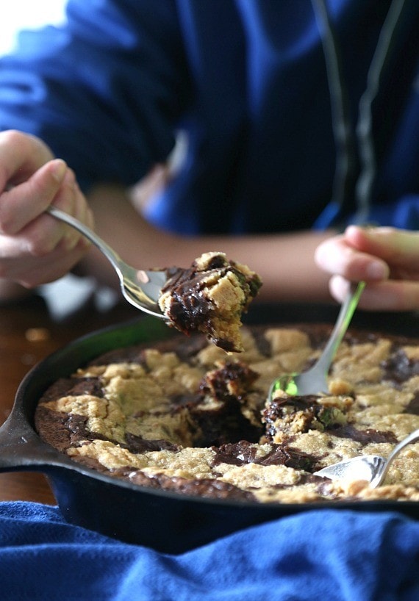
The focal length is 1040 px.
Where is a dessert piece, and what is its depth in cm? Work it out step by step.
Position in the image: (210, 298)
Edges: (160, 296), (251, 300)
Size in the image = sqrt((251 - 160)**2 + (300 - 296)**2) = 91 px
Real size ~ 5.2 cm
Depth = focal length * real size / size in the image = 1040 * 5.2 / 91 = 59.4 cm
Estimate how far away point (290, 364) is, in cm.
70.3
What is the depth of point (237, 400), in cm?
64.9
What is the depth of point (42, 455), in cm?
52.4
